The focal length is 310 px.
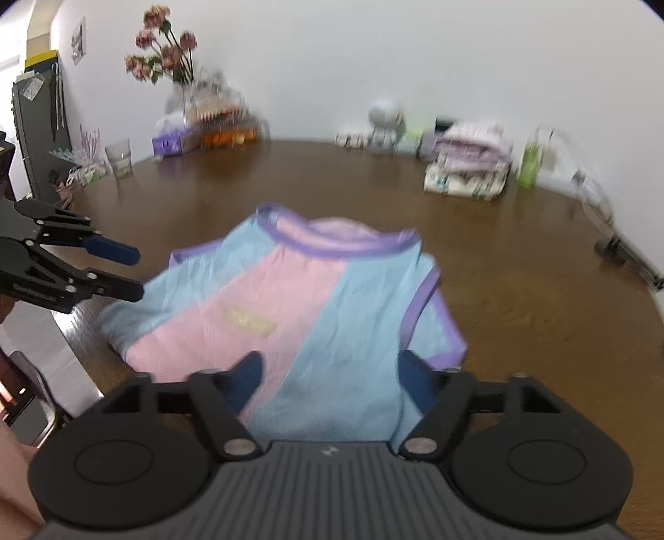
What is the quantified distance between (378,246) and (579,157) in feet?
1.74

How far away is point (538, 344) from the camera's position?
19.5cm

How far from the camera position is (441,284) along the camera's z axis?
0.26 metres

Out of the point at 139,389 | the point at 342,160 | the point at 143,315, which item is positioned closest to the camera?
the point at 139,389

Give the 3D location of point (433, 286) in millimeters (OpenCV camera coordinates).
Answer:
(85, 5, 249)

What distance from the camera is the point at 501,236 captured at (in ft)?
1.08

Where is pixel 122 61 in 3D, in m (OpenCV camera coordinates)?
(-1.093, -1.141, 1.014)

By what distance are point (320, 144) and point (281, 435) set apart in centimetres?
73.8

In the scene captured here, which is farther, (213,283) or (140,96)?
(140,96)

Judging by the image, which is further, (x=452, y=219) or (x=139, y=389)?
(x=452, y=219)

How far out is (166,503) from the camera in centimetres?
3.6

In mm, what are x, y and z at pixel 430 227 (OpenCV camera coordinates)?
(118, -63, 351)

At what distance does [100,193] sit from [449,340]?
84.6 centimetres

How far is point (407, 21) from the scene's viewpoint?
1.615 feet

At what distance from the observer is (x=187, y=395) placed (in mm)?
75

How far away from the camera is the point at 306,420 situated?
0.523 feet

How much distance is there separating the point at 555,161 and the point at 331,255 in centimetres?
54.3

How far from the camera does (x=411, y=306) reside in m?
0.23

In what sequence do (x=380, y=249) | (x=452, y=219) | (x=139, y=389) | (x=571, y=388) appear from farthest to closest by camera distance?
(x=452, y=219), (x=380, y=249), (x=571, y=388), (x=139, y=389)

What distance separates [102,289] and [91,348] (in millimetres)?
59

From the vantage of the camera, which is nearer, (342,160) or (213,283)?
(213,283)

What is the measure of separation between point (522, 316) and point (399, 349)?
4.56 inches

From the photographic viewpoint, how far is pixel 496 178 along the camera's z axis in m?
0.41
